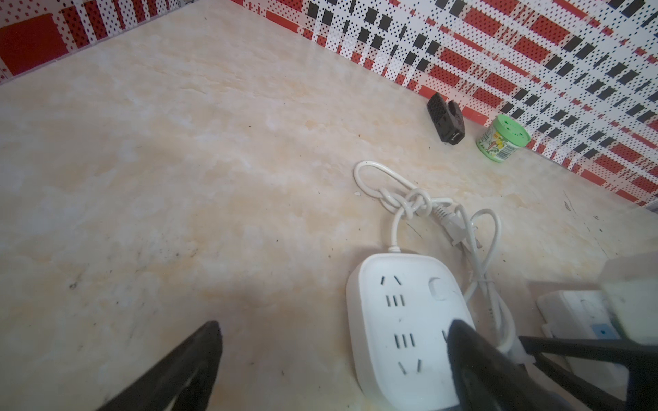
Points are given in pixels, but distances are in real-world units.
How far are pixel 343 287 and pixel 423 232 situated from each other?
0.124 metres

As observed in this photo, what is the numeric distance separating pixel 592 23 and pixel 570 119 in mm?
192

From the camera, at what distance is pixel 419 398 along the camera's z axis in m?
0.143

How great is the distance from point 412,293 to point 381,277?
0.027m

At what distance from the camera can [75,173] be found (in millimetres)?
176

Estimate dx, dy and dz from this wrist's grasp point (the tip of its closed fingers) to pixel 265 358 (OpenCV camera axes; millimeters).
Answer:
(-45, 45, 59)

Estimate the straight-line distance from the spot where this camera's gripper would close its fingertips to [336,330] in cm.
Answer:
9.3

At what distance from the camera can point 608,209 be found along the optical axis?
49.6 cm

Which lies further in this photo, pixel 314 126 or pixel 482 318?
pixel 314 126

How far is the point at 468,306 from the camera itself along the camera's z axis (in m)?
0.234

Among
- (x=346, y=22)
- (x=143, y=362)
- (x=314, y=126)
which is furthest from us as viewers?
(x=346, y=22)

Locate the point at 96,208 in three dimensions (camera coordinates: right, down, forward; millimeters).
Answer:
(-174, 3, 168)

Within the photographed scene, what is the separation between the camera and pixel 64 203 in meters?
0.163

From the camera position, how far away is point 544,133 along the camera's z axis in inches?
22.29

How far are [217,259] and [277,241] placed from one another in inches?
1.88

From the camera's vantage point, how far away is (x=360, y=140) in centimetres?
32.4

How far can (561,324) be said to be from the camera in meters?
0.242

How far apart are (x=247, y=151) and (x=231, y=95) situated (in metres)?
0.092

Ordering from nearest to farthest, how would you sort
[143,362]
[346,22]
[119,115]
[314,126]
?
[143,362]
[119,115]
[314,126]
[346,22]

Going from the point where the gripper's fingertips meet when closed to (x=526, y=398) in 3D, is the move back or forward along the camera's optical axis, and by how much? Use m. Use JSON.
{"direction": "back", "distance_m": 0.035}

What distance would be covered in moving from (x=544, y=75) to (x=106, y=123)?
0.720m

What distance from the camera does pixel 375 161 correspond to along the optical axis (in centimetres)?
31.1

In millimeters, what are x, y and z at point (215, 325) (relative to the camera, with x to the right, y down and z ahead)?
(-47, 45, 91)

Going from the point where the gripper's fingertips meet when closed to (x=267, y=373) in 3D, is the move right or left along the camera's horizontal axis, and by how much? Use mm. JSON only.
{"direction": "left", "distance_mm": 42}

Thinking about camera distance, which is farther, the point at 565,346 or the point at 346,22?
the point at 346,22

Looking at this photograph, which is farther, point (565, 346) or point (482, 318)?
point (482, 318)

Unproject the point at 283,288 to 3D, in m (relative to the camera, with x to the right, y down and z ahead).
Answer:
(-0.040, 0.063, 0.182)
